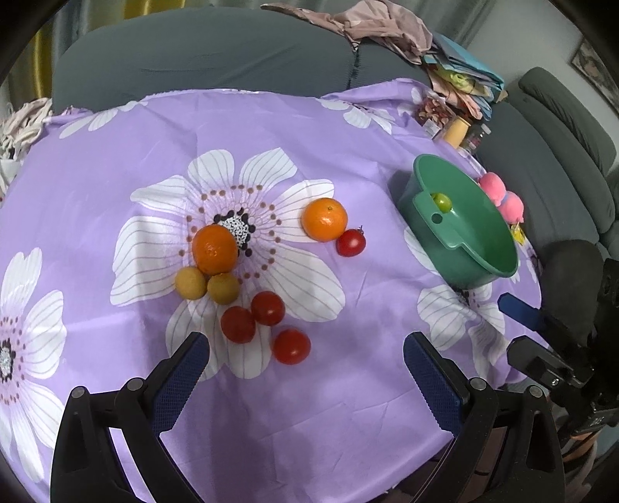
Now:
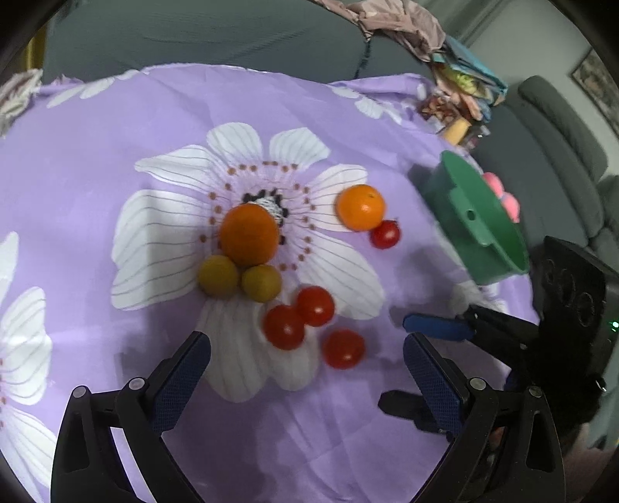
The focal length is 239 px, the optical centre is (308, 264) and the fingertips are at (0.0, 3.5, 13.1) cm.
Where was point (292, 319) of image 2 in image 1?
[245, 318]
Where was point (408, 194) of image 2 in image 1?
[380, 202]
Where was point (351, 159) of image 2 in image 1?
[320, 174]
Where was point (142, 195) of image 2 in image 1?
[134, 221]
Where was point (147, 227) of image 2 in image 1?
[136, 245]
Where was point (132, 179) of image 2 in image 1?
[127, 207]
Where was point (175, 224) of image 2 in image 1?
[159, 243]
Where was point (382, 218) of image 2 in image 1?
[344, 228]
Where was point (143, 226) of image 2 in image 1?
[134, 245]
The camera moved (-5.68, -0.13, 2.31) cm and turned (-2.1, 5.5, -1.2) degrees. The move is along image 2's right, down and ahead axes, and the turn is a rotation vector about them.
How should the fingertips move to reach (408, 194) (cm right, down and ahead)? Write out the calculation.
Same point in image 1: (380, 202)
Lens distortion: too large to triangulate
Estimated depth ≈ 25.8 cm
Right of the camera ≈ 11.9 cm
Down from the camera ≈ -8.4 cm
Offset = (right, down, depth) − fingertips = (11.9, -8.4, 25.8) − (0.0, 3.5, 13.1) = (11.9, -11.9, 12.7) cm
Between the fingers? no
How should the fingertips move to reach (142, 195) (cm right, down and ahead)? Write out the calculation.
Same point in image 1: (134, 221)
Lens distortion: too large to triangulate
Estimated depth ≈ 12.8 cm
Right of the camera ≈ -11.2 cm
Down from the camera ≈ -4.6 cm
Offset = (right, down, depth) − fingertips = (-11.2, -4.6, 12.8) − (0.0, 3.5, 13.1) = (-11.2, -8.1, -0.3) cm
Between the fingers? no
